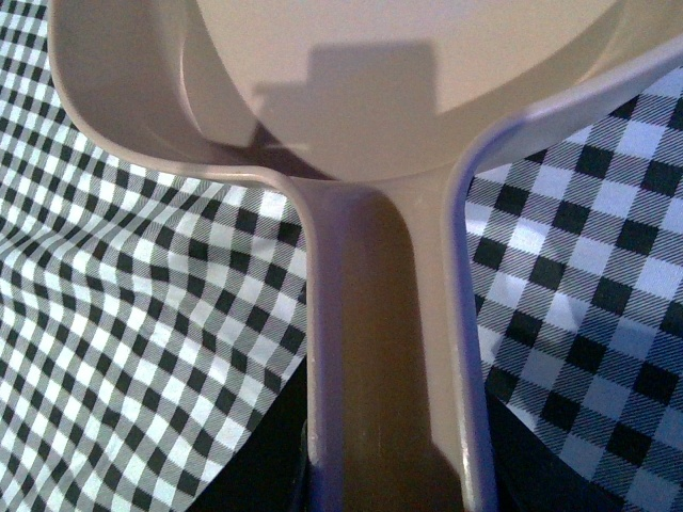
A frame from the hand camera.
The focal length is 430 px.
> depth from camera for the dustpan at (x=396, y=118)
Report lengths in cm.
15.3 cm.
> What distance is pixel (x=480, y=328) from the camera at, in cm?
15.6 cm.
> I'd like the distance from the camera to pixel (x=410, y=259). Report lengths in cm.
8.7 cm.
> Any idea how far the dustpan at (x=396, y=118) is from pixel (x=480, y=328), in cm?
8.2 cm.
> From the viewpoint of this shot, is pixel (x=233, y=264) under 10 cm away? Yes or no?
No.
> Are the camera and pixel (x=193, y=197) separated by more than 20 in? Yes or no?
No.
